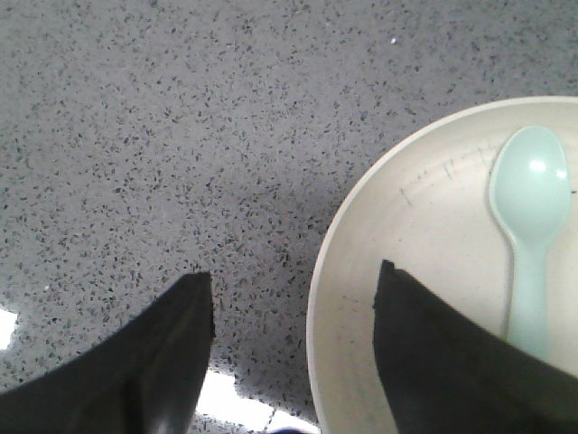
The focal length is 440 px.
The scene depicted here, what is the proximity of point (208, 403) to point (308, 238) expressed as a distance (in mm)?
86

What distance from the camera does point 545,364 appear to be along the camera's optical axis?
7.3cm

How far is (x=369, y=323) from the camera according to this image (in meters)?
0.196

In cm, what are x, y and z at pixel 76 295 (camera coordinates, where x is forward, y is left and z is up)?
(21.8, 10.4, -4.8)

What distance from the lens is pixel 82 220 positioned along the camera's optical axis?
0.229m

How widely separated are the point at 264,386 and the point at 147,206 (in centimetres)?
10.4

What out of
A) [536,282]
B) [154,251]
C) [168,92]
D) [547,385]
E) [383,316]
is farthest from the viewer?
[168,92]

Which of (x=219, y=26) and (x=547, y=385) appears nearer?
(x=547, y=385)

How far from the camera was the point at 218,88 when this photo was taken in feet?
0.794

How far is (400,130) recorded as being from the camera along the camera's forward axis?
22.2 cm

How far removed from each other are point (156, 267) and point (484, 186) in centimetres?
16.1

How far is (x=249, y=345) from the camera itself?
0.202m

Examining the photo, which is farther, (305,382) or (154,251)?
(154,251)

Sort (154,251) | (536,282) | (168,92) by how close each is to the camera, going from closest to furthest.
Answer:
(536,282), (154,251), (168,92)

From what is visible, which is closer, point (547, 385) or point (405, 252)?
point (547, 385)

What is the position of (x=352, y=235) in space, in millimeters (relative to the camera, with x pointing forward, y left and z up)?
(193, -27, -17)

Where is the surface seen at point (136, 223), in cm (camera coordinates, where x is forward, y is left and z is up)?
(22.5, 7.7, -1.4)

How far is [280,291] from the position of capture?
0.681ft

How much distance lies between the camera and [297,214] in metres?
0.217

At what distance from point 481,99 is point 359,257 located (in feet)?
0.334

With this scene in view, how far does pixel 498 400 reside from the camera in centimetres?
6.5

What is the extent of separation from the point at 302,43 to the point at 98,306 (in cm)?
17.1

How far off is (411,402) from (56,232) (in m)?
0.201
